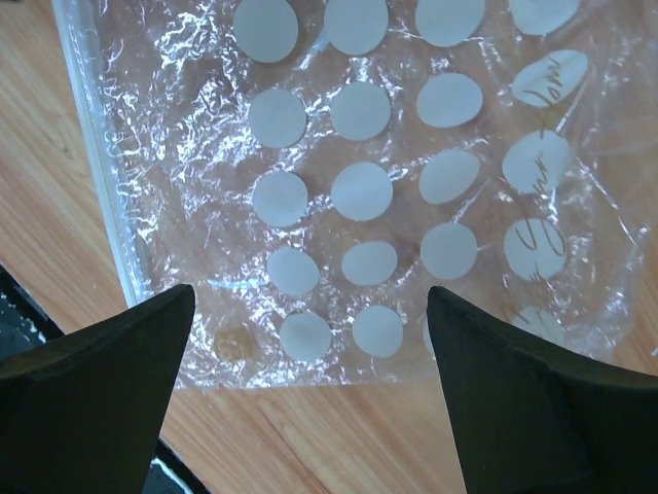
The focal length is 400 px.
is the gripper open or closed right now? it's open, with a wide gap between the two fingers.
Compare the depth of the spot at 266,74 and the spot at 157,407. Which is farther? The spot at 266,74
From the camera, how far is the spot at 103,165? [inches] 8.6 in
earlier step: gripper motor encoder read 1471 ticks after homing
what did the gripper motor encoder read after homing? 1471 ticks
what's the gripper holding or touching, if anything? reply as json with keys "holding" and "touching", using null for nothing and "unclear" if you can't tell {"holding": null, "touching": "unclear"}
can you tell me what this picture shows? a clear, crinkly plastic bag with rows of pale round dots lies on a wood-grain surface, with two dark gripper fingers reaching in from the bottom.
